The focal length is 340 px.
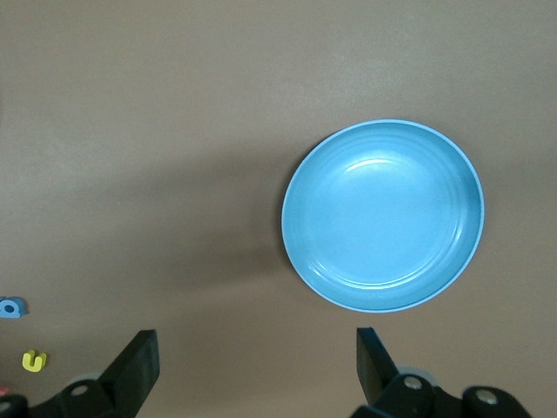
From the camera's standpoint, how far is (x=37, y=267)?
387 mm

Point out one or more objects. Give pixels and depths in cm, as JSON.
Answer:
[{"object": "blue plate", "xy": [383, 215], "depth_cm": 35.1}]

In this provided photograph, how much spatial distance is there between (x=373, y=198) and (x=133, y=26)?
0.951 ft

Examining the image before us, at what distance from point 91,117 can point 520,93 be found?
1.397ft

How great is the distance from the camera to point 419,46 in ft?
1.031

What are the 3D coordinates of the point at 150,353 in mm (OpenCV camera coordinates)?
(-55, 60, 140)

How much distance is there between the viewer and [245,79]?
12.94 inches

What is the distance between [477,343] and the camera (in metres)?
0.386

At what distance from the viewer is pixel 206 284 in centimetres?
38.3

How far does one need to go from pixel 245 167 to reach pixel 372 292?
0.190m

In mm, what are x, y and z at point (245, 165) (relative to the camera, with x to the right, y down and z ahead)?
(-36, -47, 349)

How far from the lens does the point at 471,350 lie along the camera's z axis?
389mm

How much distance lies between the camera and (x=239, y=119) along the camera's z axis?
1.109ft

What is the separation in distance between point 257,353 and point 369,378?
0.988 ft

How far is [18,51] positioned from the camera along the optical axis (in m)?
0.331

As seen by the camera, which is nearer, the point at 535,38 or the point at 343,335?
the point at 535,38

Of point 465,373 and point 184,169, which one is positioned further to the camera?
point 465,373
